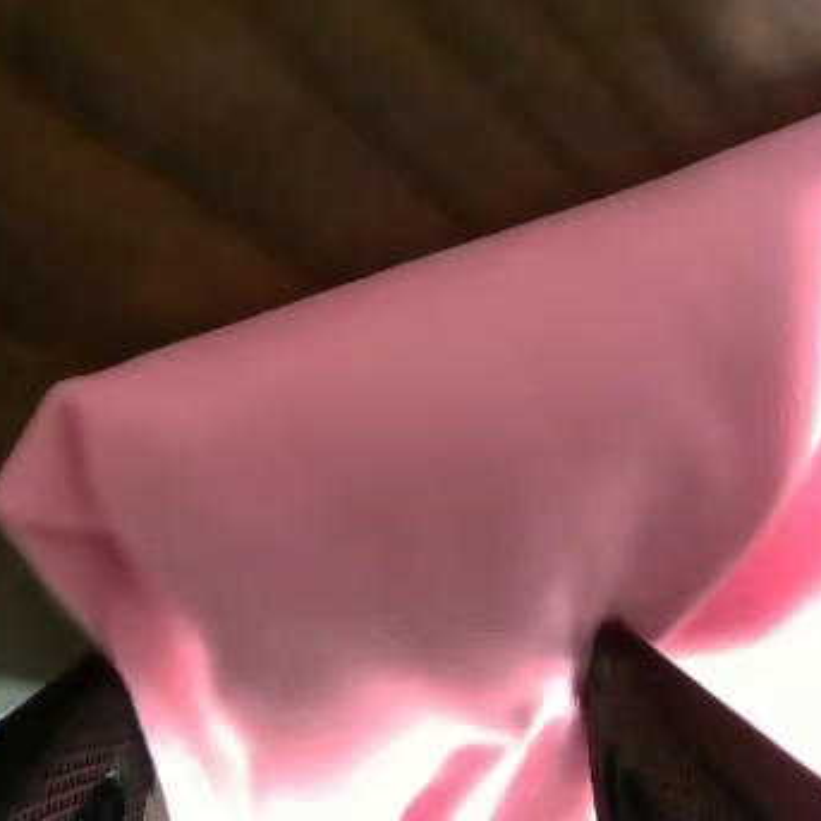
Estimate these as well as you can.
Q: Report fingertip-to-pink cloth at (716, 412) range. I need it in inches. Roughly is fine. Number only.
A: 2
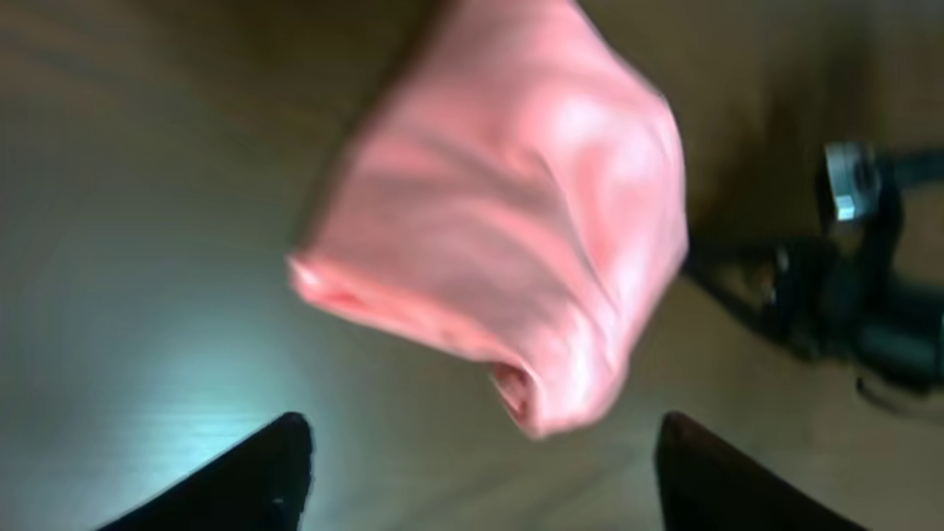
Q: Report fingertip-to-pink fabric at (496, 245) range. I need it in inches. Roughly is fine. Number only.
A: 4
